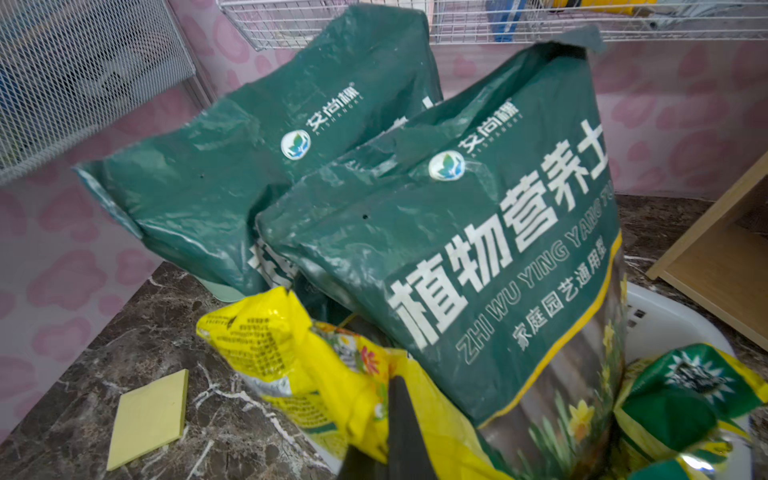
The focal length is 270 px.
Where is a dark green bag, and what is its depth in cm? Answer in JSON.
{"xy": [454, 229], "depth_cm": 13.3}
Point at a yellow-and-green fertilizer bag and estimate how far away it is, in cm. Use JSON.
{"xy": [686, 392], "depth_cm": 15.7}
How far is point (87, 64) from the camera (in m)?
0.327
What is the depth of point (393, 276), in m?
0.122
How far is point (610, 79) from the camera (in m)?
0.405
